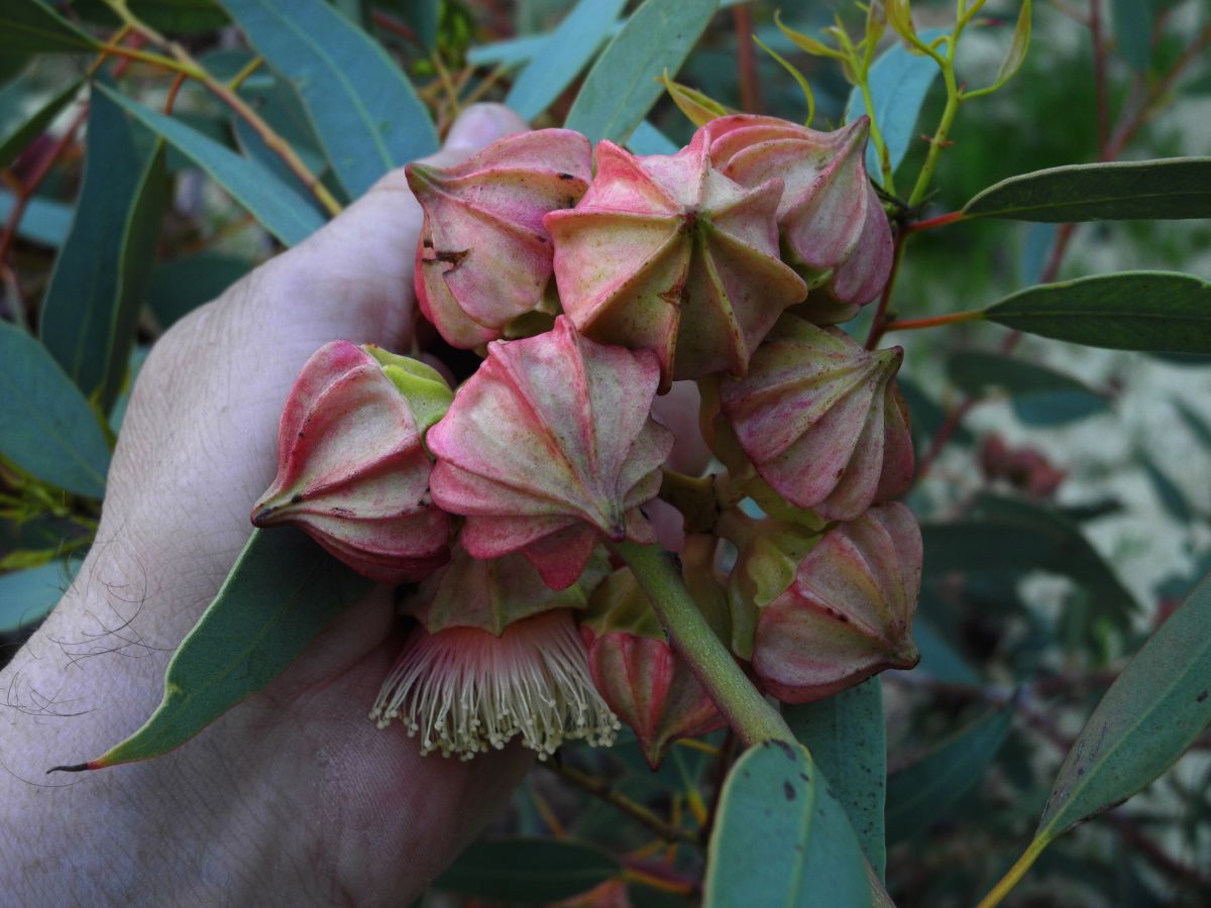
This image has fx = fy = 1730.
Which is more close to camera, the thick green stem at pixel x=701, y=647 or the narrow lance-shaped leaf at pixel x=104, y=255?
thick green stem
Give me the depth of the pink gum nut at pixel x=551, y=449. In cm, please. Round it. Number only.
26
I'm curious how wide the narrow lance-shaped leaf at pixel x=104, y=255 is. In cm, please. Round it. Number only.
2
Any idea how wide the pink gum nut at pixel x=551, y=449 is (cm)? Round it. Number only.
4
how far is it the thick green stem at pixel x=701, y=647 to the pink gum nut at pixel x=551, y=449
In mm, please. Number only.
39
